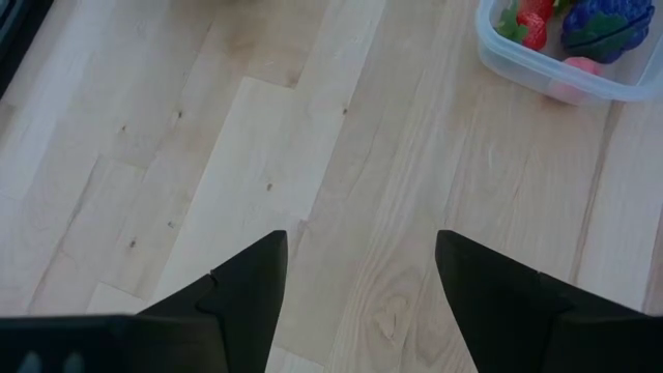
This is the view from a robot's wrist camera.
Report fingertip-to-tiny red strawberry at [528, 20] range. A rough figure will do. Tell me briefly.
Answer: Estimated at 0.23 m.
